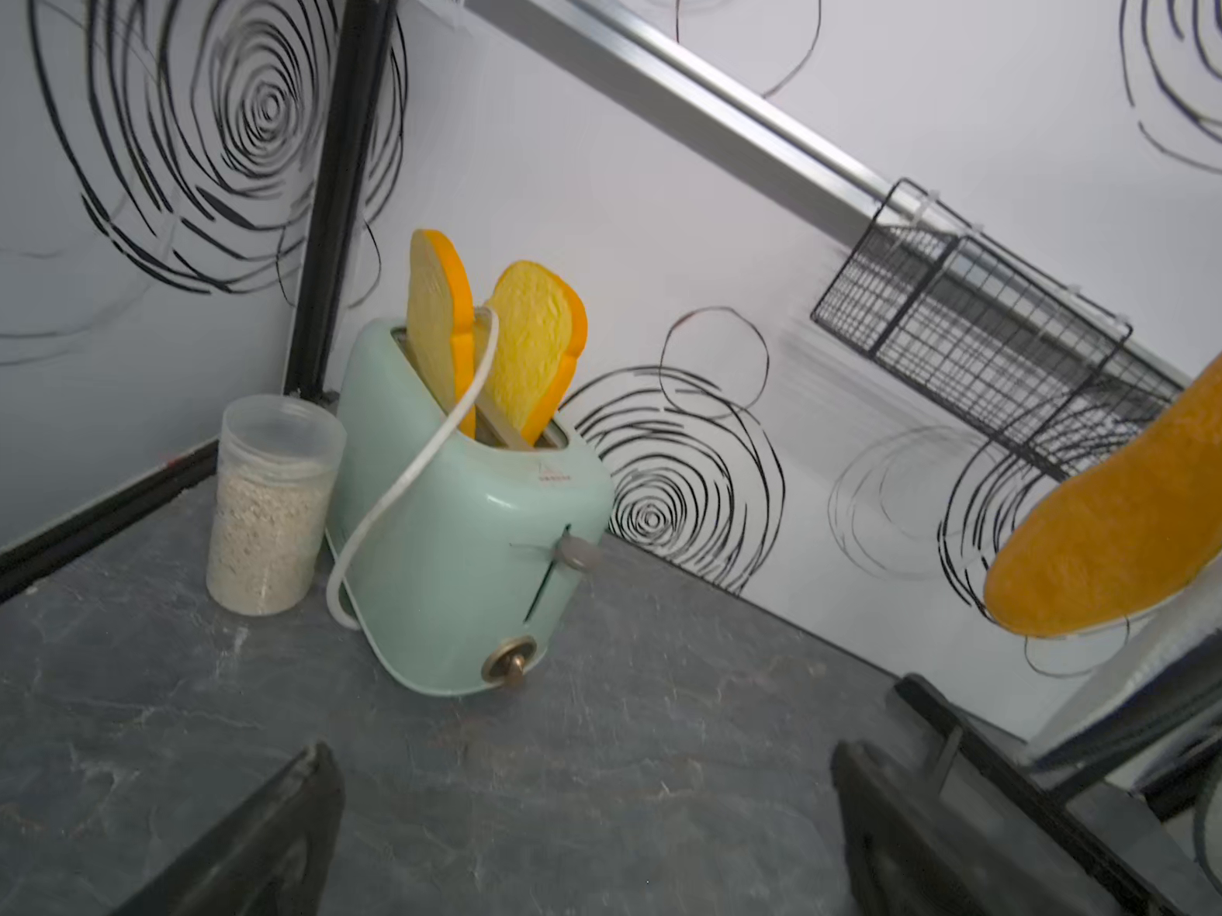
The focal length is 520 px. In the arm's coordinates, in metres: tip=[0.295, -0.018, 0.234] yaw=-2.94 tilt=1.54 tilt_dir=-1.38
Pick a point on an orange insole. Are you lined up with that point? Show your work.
Orange insole: at (1168, 475)
Where the gripper would land if lowered straight down: below the picture
Gap right in the picture ≈ 0.305 m
Gap up in the picture ≈ 0.187 m
Picture right, in the arm's axes = (cos(yaw), sin(yaw)) = (cos(-2.94), sin(-2.94)) = (-0.980, -0.200)
Picture up, in the arm's axes = (-sin(yaw), cos(yaw)) = (0.200, -0.980)
Move = gap right · picture right + gap up · picture up = 0.305 · (-0.980, -0.200) + 0.187 · (0.200, -0.980) = (-0.262, -0.244) m
New position = tip + move = (0.295, -0.018) + (-0.262, -0.244) = (0.033, -0.262) m
Distance to move = √((-0.262)² + (-0.244)²) = 0.358 m
Lined up (within 0.02 m)? 0.358 ≥ 0.02, so no
